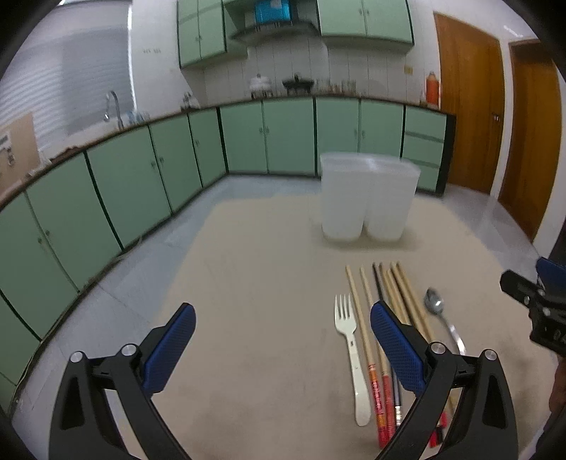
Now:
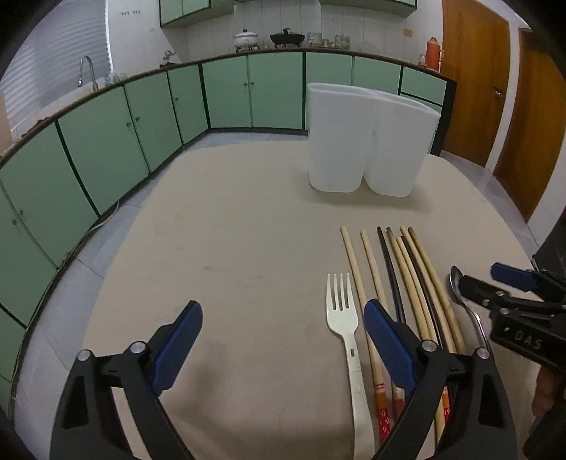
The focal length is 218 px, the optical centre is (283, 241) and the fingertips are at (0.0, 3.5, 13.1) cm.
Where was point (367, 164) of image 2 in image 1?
[366, 216]
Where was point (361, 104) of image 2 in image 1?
[359, 176]
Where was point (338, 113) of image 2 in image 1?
[343, 183]
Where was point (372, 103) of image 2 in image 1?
[368, 174]
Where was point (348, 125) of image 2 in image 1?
[350, 191]
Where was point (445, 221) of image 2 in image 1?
[428, 256]
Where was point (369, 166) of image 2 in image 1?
[368, 218]
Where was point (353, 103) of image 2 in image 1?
[353, 175]
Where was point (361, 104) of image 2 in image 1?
[360, 175]
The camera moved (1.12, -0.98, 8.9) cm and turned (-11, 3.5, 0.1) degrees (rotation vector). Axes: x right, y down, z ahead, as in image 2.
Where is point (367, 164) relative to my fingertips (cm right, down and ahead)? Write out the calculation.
Match in image 1: (366, 216)
Lens distortion: too large to triangulate
Depth: about 24.0 cm
Right of the camera: about 10.4 cm
Down from the camera: about -9.4 cm
Offset = (right, down, depth) - fingertips = (10.4, -9.4, 24.0) - (0.0, 3.5, 13.1) = (10.4, -12.9, 10.9) cm
If I closed now, would that point be between the fingertips? no
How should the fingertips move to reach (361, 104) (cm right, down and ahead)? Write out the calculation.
Match in image 1: (359, 176)
Lens distortion: too large to triangulate
Depth: about 17.0 cm
Right of the camera: about 7.5 cm
Down from the camera: about -13.2 cm
Offset = (right, down, depth) - fingertips = (7.5, -13.2, 17.0) - (0.0, 3.5, 13.1) = (7.5, -16.7, 3.9) cm
If I closed now, would that point be between the fingertips? no
